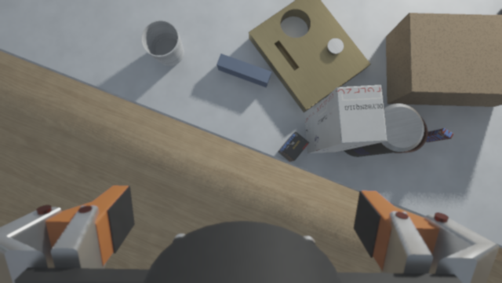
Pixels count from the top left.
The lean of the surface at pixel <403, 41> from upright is 0°.
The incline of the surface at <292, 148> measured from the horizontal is 0°.
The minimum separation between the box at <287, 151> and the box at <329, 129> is 0.7 centimetres.
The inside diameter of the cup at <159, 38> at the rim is 5.2 centimetres.
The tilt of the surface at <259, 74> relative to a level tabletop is 1°.
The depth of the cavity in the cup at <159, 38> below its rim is 4.4 centimetres.
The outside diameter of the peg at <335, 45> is 2.4 centimetres.
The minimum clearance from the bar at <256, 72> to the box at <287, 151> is 8.6 centimetres.
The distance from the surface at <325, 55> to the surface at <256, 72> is 11.1 centimetres.
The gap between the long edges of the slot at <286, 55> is 1.0 centimetres.
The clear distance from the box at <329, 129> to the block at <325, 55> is 0.9 centimetres.
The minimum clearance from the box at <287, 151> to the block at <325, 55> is 4.3 centimetres.
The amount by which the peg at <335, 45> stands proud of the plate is 0.8 centimetres.
